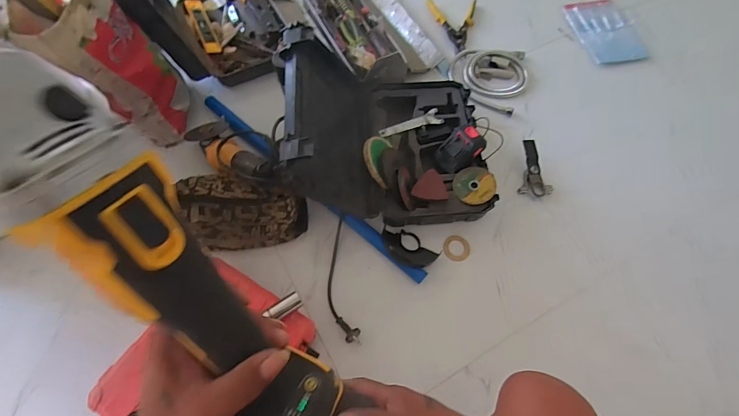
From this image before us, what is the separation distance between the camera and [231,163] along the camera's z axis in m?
0.784

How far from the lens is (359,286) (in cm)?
78.9

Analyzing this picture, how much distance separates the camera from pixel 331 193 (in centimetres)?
73.4

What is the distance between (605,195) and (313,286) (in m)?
0.699

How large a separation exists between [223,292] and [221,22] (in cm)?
103.4

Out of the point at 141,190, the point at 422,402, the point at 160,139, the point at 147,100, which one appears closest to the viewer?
the point at 141,190

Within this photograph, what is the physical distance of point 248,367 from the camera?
0.813ft

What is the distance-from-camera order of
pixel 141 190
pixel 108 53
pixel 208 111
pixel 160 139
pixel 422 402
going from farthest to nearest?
1. pixel 208 111
2. pixel 160 139
3. pixel 108 53
4. pixel 422 402
5. pixel 141 190

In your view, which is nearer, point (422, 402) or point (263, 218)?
point (422, 402)

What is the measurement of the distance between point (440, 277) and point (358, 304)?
0.612 feet

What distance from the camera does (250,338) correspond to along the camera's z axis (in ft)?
0.879

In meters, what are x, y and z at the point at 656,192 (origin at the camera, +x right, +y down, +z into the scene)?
(0.730, -0.038, 0.959)

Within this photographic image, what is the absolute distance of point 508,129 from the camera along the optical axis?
3.187ft

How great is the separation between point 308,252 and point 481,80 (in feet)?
2.222

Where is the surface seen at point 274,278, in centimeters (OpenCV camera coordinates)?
(-20.1, 14.8, 79.8)

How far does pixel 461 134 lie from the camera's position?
33.57 inches

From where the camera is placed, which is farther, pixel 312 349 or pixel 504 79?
pixel 504 79

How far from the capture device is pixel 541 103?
1.002 metres

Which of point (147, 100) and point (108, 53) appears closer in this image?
point (108, 53)

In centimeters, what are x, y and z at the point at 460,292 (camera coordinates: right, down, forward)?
(19.3, 18.0, 80.3)

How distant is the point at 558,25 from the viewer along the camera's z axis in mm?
1189

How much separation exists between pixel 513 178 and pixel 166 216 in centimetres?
85.3

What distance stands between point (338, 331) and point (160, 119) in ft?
2.015
